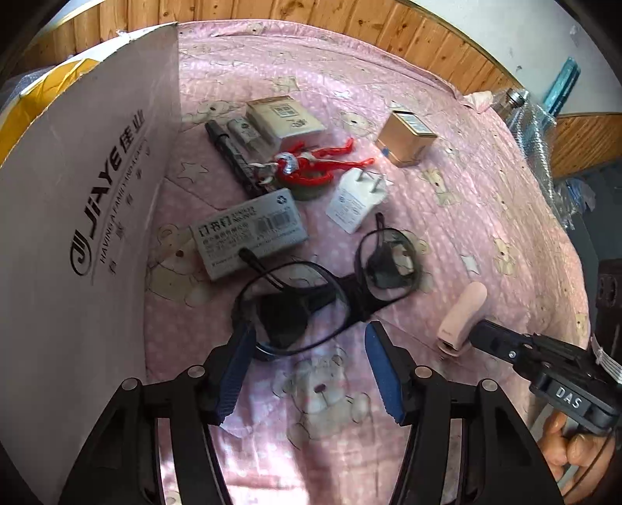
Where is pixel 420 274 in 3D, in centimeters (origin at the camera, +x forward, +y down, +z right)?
(18.7, 0.9, 9.3)

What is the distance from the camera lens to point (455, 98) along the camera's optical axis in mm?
517

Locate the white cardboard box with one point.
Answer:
(77, 218)

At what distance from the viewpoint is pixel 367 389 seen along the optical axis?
13.9cm

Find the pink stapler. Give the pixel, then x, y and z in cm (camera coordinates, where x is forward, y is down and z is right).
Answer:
[462, 318], at (15.0, 4.2, 11.4)

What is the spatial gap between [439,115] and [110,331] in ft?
1.885

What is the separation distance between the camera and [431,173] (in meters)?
0.259

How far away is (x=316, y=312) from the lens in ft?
0.504

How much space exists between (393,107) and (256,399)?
423mm

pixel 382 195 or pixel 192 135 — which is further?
pixel 192 135

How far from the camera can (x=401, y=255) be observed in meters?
0.190

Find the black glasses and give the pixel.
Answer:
(330, 287)

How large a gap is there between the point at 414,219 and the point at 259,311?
6.49 inches

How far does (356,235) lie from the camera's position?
0.615 ft

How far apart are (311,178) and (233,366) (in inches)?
5.84

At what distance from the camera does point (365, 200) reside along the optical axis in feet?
0.506

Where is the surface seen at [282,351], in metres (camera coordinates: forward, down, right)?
(0.134, 0.052, -0.017)

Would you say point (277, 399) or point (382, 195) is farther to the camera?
point (382, 195)

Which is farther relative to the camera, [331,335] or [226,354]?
[331,335]

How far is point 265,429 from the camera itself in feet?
0.372
